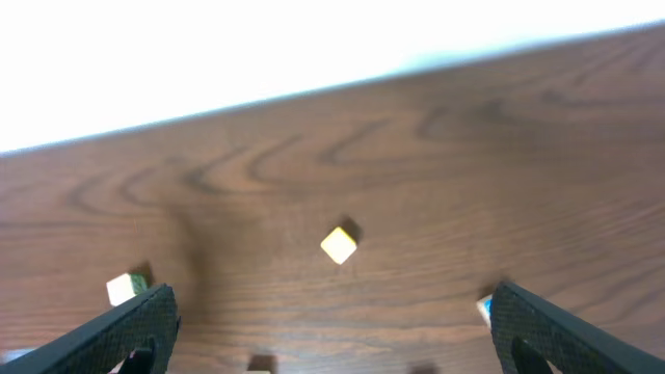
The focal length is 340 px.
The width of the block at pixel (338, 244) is 3.4 cm.
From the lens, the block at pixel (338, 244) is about 39.7 cm away.
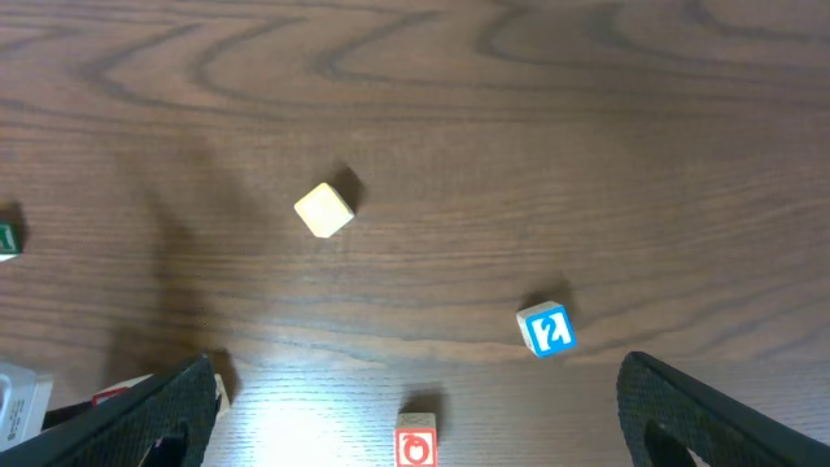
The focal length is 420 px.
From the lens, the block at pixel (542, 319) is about 29.8 cm away.
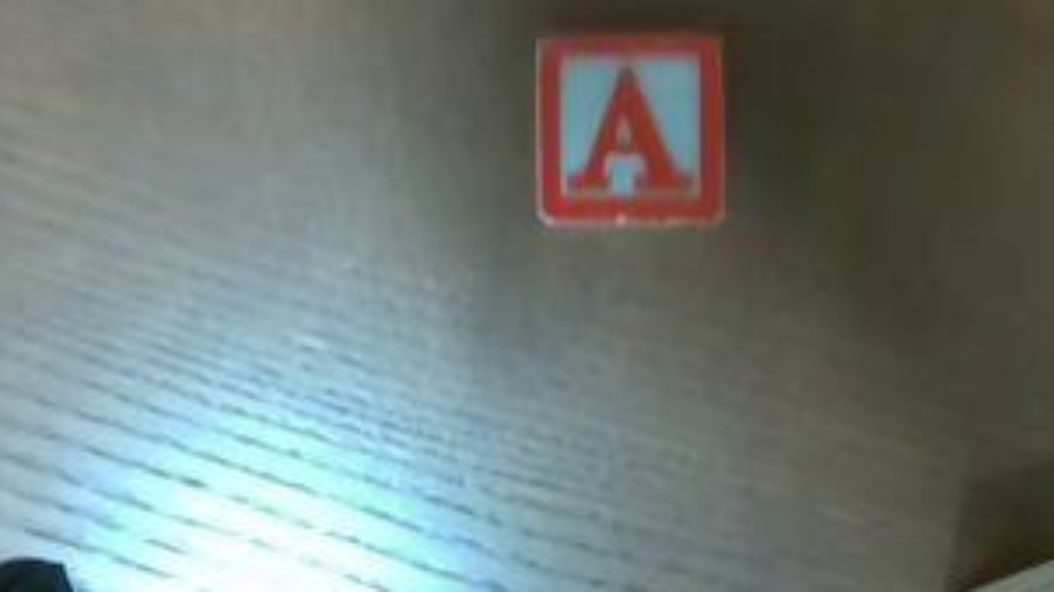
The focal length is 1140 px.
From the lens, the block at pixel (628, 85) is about 18.3 cm away.
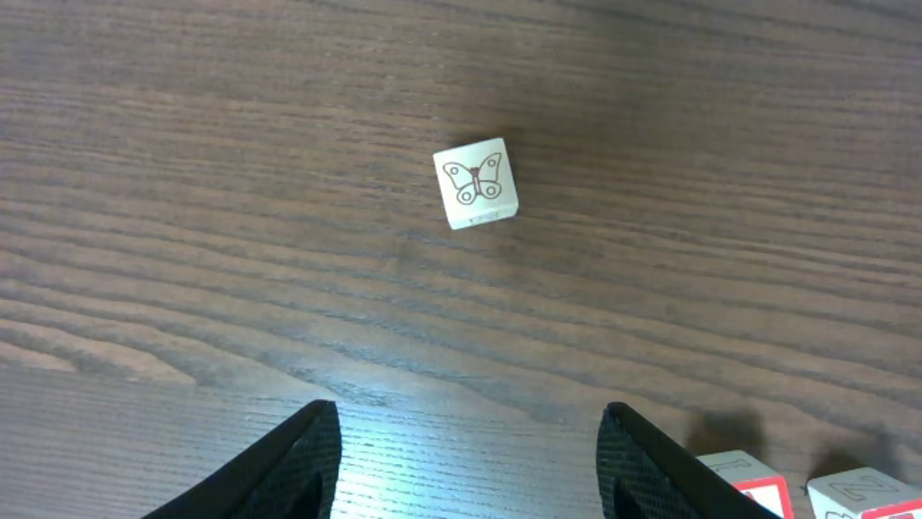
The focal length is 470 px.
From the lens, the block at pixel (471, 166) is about 19.4 cm away.
